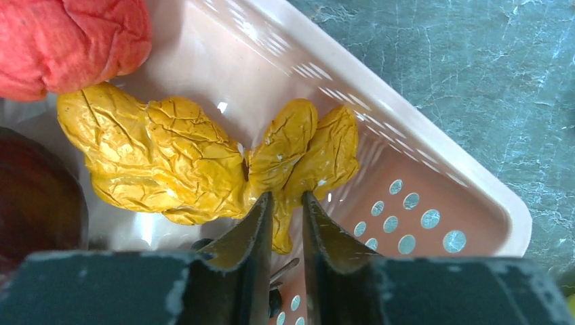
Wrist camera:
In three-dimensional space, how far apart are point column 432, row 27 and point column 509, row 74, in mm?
around 52 mm
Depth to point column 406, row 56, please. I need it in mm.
around 151 mm
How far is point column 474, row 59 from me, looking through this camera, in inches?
around 6.1 in
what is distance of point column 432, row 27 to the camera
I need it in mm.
around 147 mm
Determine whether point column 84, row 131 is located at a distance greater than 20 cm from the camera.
nope
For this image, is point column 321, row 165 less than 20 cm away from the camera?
yep
